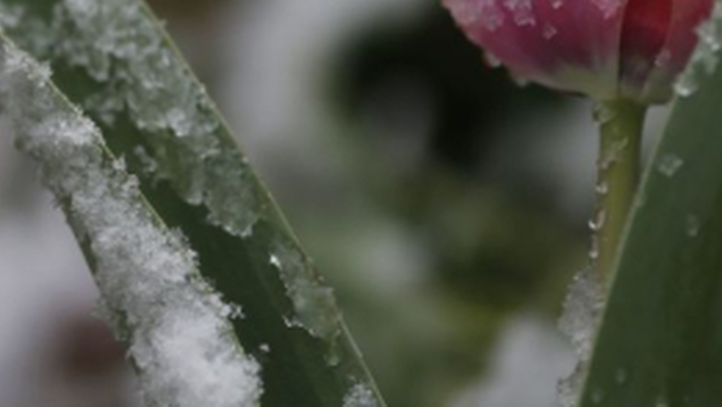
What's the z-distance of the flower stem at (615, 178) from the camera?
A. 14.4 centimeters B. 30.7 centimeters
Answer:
B
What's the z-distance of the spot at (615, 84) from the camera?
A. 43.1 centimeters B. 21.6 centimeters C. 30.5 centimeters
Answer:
C
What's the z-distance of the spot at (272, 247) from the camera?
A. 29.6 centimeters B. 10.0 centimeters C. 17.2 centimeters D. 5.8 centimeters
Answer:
A
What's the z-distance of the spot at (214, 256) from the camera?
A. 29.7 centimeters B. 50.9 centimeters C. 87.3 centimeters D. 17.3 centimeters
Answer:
A
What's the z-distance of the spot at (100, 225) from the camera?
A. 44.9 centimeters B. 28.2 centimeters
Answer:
B
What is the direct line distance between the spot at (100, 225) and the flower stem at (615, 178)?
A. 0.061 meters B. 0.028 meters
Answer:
A
